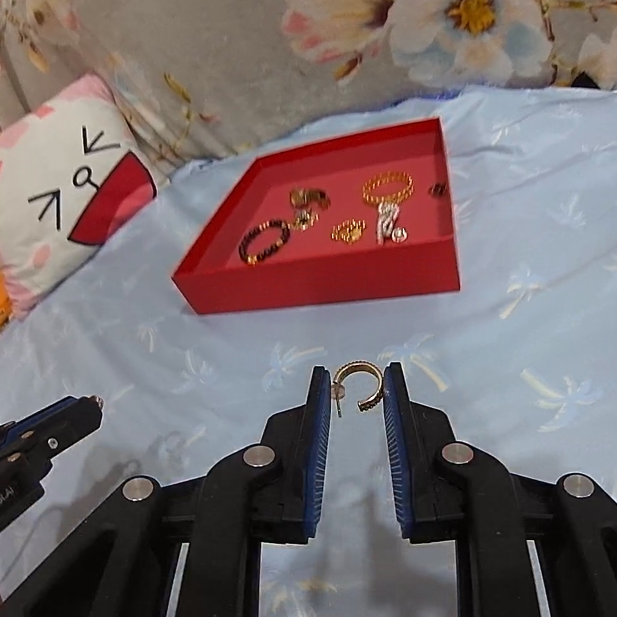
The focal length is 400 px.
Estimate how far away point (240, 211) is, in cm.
44.2
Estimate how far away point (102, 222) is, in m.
0.552
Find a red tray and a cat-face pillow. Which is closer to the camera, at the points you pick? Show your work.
Red tray: pixel (314, 269), depth ≈ 29.0 cm
Cat-face pillow: pixel (58, 181), depth ≈ 49.6 cm
Depths: 29.0 < 49.6
Closer to the camera: red tray
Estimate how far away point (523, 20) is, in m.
0.412
